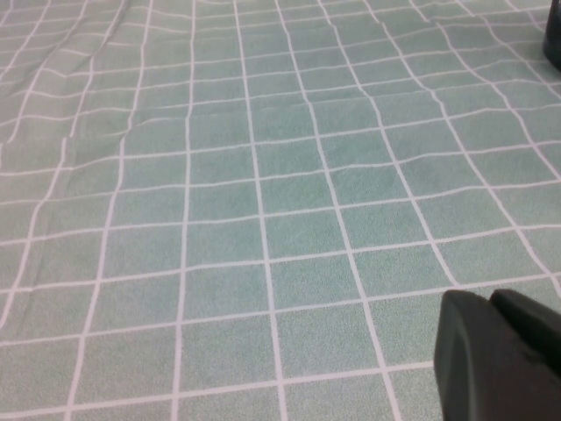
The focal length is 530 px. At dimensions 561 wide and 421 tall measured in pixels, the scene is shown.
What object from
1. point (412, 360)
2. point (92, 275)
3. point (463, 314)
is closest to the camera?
point (463, 314)

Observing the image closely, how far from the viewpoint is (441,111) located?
40.0cm

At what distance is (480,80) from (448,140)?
95mm

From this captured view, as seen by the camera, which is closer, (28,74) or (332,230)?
(332,230)

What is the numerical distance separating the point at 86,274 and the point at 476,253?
218mm

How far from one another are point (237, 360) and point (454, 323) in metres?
0.175

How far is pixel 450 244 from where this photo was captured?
0.300 m

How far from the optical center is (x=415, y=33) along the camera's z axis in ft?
1.663

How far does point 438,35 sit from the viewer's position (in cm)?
50.1

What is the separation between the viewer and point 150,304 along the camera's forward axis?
0.928ft

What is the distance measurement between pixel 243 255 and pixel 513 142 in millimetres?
204

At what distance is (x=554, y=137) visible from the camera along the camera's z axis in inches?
14.43

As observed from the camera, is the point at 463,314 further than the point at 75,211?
No

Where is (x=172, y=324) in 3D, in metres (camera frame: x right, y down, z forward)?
(-0.054, 0.055, 0.272)

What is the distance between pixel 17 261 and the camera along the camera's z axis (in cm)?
31.1

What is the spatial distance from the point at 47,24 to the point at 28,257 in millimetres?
361

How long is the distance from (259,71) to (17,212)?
0.231 m

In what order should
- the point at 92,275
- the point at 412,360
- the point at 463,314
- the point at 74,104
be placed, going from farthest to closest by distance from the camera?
the point at 74,104
the point at 92,275
the point at 412,360
the point at 463,314

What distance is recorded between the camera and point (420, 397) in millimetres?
234

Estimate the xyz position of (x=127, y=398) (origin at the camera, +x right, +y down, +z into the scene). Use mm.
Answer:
(-68, 83, 244)

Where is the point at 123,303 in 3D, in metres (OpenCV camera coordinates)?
(-0.082, 0.046, 0.285)

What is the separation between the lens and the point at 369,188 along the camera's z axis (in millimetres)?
340
